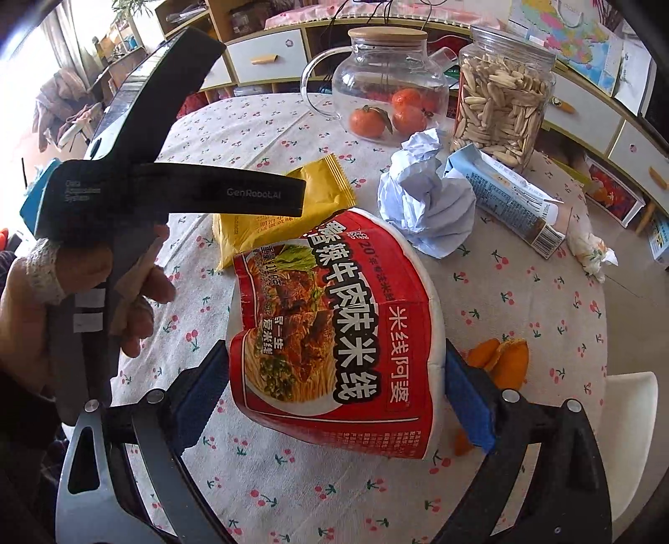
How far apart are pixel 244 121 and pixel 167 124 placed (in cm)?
31.3

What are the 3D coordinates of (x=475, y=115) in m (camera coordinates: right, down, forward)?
(0.131, -0.148, 0.182)

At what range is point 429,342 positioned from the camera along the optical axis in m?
0.09

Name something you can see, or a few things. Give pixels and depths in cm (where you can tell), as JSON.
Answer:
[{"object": "crumpled tissue", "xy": [594, 251]}, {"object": "red instant noodle bowl", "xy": [335, 318], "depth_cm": 10.0}, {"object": "white chair", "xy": [631, 423]}, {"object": "light blue carton", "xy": [506, 197], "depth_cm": 16.4}]

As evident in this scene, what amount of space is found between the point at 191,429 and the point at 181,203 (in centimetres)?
8.6

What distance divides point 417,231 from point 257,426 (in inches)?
6.55

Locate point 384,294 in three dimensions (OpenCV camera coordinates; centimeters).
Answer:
(2.1, 0.9, 10.5)

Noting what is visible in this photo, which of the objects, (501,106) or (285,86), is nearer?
(501,106)

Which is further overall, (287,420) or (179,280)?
(179,280)

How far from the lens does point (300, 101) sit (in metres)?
0.33

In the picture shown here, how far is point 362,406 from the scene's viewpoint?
88 mm

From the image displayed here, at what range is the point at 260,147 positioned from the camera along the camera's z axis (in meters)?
0.28

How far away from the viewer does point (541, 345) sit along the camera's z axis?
13.8cm

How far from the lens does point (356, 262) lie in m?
0.12

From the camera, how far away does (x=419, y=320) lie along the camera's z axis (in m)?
0.10

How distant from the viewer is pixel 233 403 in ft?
0.50

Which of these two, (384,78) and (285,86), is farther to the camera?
(285,86)

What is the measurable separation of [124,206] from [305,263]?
3.32 inches
